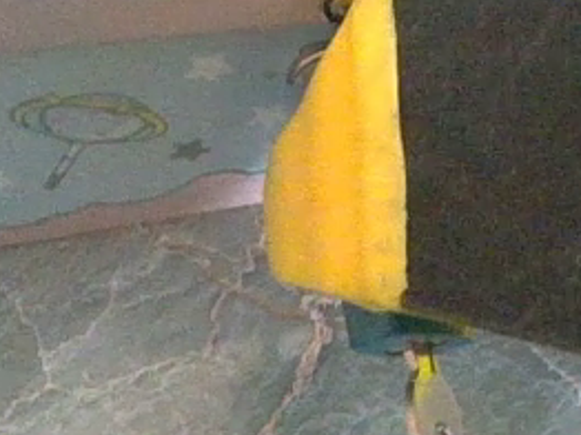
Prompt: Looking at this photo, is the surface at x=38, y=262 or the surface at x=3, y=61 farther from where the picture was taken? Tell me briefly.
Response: My answer is the surface at x=38, y=262.

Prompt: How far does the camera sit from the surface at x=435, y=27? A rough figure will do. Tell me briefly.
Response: 3 in from the camera.

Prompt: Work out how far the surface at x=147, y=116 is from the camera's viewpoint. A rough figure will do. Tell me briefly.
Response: Around 5 in.

